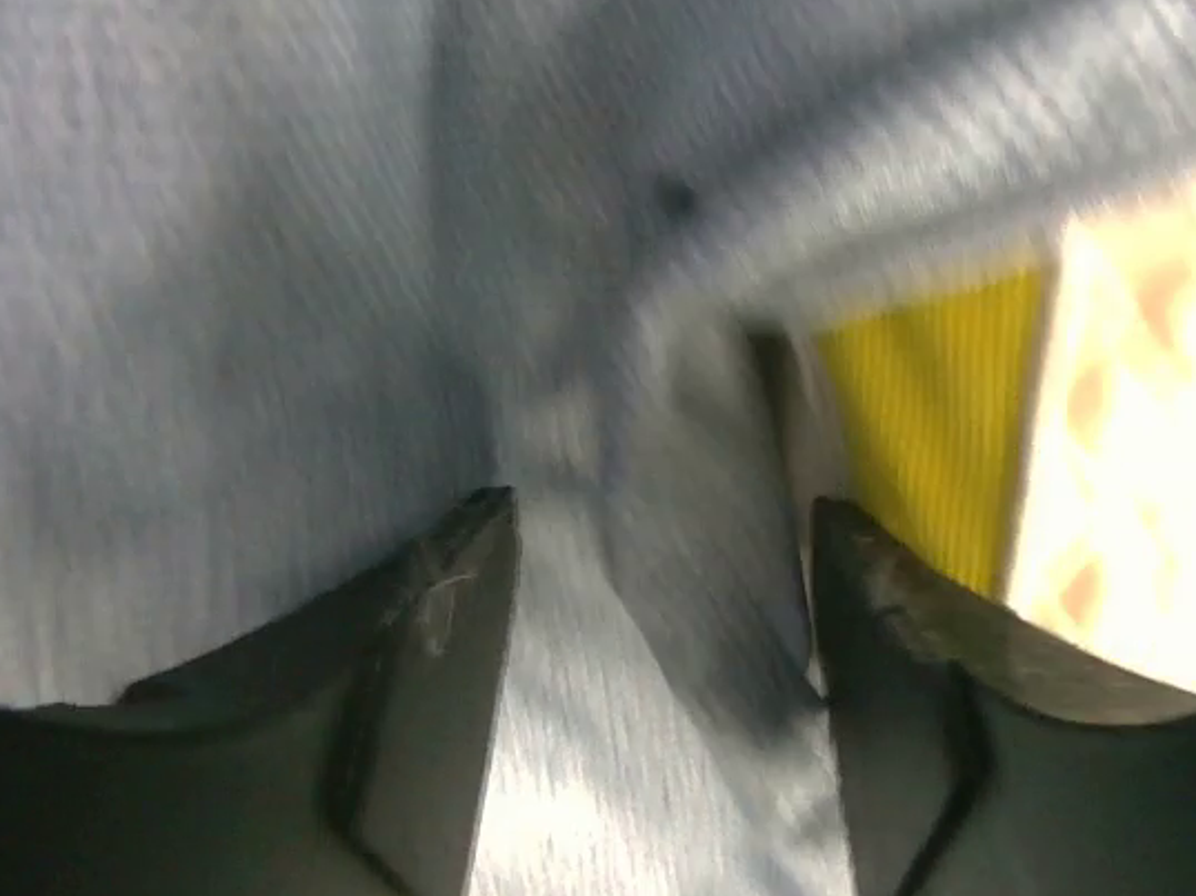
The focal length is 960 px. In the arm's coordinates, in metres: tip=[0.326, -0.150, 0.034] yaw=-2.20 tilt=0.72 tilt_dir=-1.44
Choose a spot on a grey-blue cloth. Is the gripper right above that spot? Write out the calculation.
Grey-blue cloth: pixel (227, 263)
Where the gripper would land: (659, 512)
Gap right in the image ≈ -0.052 m
Gap up in the image ≈ 0.043 m
Image right, in the arm's axes = (cos(yaw), sin(yaw)) = (cos(-2.20), sin(-2.20)) = (-0.589, -0.808)
Image up, in the arm's axes = (-sin(yaw), cos(yaw)) = (0.808, -0.589)
Move = gap right · image right + gap up · image up = -0.052 · (-0.589, -0.808) + 0.043 · (0.808, -0.589) = (0.065, 0.017) m
New position = tip + move = (0.326, -0.150) + (0.065, 0.017) = (0.391, -0.133) m
Distance to move = √(0.065² + 0.017²) = 0.067 m
Lined up (within 0.02 m)? 0.067 ≥ 0.02, so no
